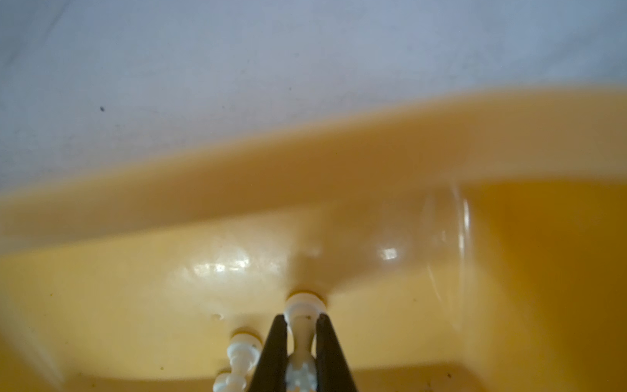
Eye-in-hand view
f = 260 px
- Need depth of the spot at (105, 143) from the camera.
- 9.0 centimeters
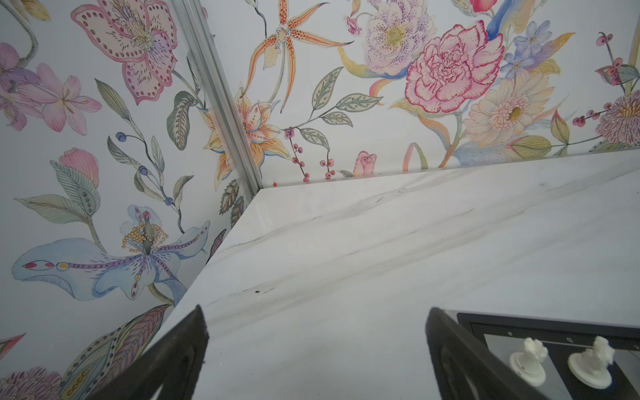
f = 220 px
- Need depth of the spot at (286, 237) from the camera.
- 36.1 centimeters
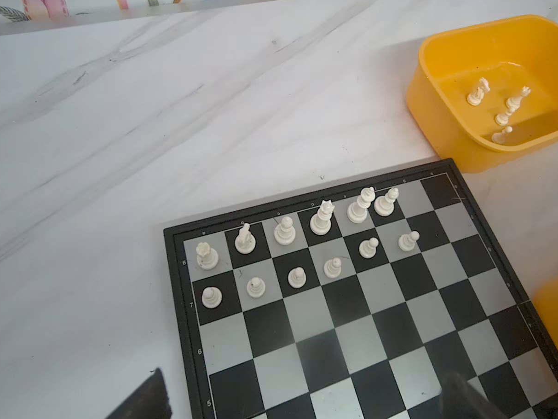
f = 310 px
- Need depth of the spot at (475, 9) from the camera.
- 49.6 centimeters
